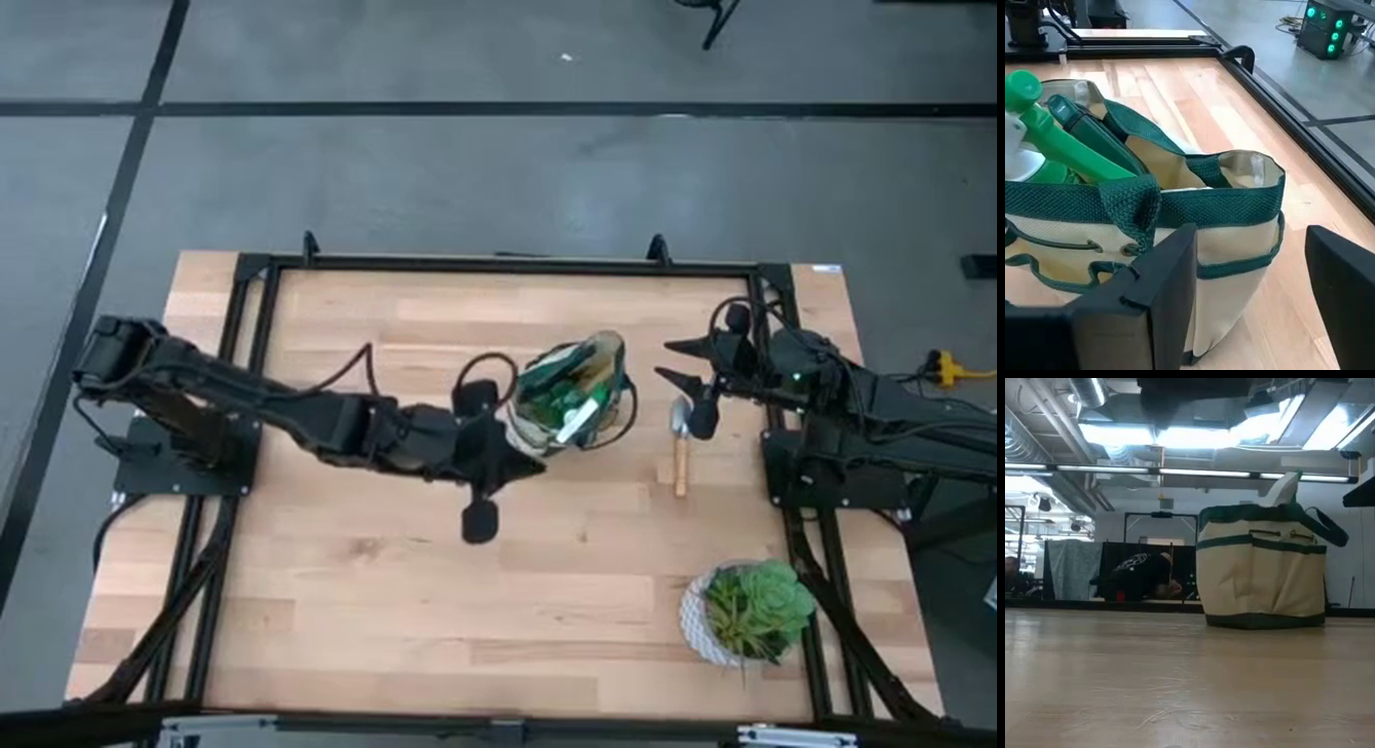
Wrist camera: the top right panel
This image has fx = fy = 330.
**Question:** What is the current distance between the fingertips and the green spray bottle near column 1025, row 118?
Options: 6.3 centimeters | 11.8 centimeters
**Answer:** 11.8 centimeters

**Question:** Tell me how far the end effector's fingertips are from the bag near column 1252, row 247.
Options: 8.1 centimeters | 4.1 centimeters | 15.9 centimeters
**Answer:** 8.1 centimeters

